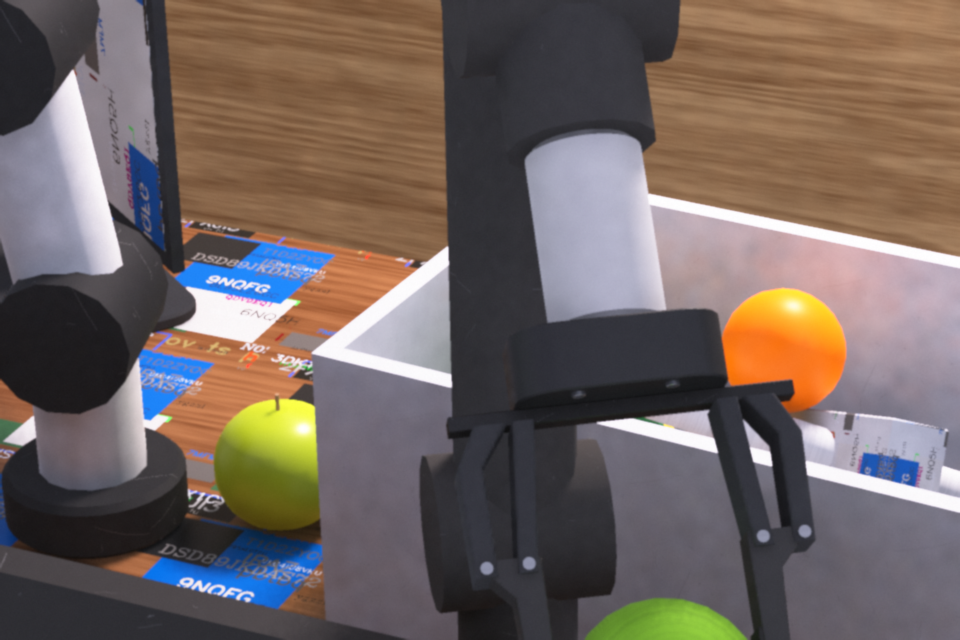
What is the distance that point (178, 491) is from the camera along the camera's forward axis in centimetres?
164.8

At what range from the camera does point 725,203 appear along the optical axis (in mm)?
2236

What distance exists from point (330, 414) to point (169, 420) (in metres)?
0.302

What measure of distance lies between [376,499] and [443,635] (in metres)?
0.084

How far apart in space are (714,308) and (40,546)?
16.32 inches

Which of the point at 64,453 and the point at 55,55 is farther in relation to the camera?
the point at 64,453

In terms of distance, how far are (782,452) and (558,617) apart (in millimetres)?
319

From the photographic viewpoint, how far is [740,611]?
141.8 cm

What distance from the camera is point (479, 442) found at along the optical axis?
1.004 meters

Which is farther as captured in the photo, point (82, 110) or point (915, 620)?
point (82, 110)

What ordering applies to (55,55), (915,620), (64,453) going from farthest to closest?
1. (64,453)
2. (55,55)
3. (915,620)

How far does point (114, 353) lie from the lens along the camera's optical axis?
1572 mm

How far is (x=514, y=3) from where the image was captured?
1.033 m

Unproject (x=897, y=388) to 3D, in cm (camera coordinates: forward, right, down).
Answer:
(161.4, 23.8, 3.9)

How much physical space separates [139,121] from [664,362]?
72.8 cm

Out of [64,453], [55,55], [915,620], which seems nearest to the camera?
[915,620]

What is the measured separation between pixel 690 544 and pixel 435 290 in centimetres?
24.0

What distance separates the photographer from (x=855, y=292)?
1602mm

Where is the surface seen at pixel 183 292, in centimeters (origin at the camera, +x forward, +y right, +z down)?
(191.6, -20.1, -1.9)

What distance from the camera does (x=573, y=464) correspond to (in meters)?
1.282

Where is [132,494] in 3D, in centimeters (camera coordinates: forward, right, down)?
(162.7, -20.0, 10.0)

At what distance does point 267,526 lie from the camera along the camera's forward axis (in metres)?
1.635

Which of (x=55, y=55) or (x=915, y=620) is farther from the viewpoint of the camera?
(x=55, y=55)
